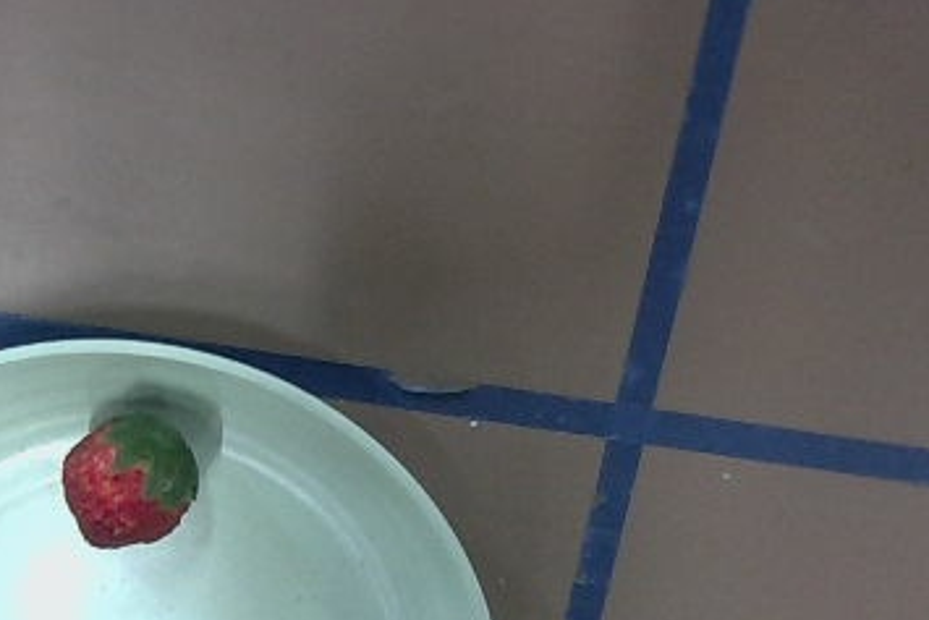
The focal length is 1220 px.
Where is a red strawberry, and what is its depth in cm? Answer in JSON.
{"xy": [132, 474], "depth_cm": 28.7}
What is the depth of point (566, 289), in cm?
30.7
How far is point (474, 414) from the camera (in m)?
0.315
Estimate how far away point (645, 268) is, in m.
0.306
